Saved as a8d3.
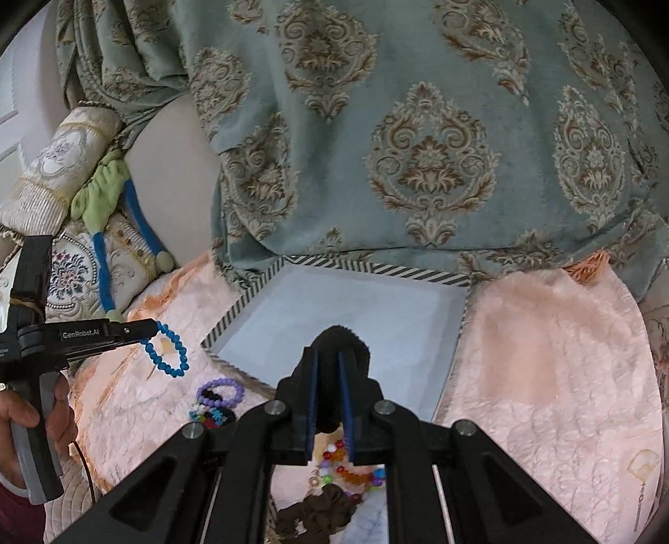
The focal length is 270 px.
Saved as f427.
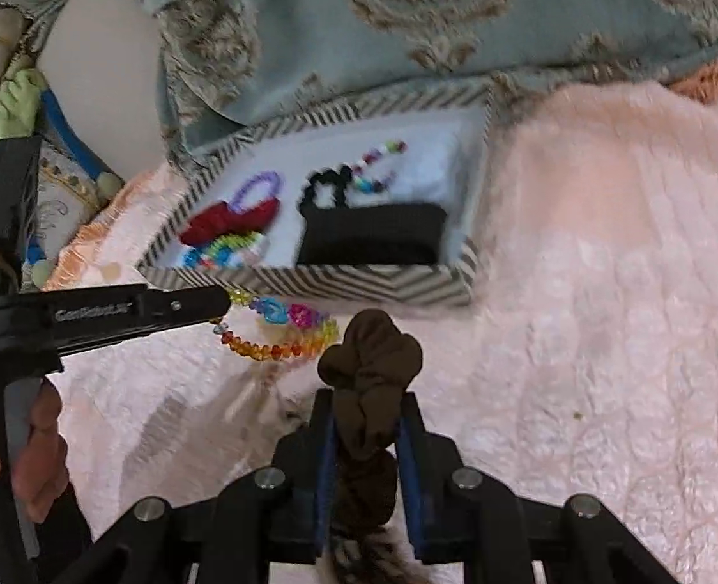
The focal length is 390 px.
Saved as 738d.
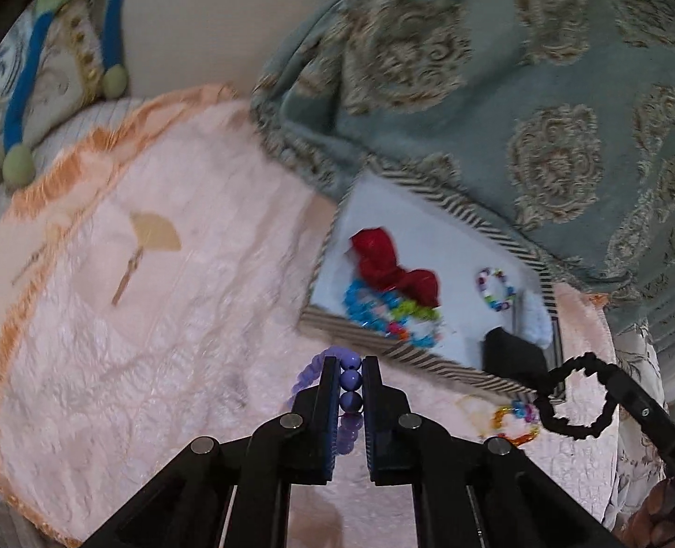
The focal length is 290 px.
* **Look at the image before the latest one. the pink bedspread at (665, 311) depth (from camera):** 16.4 cm
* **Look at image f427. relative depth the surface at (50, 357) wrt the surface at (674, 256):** -5.9 cm
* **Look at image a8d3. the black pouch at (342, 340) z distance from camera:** 12.6 cm
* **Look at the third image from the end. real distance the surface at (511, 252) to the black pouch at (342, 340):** 34.5 cm
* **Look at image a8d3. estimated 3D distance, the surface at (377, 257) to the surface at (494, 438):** 30.7 cm
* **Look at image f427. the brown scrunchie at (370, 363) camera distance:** 12.3 cm
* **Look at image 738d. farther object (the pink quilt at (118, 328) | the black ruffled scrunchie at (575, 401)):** the black ruffled scrunchie
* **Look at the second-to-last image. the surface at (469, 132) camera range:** 32.9 cm
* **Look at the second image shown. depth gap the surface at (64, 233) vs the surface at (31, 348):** 58.2 cm
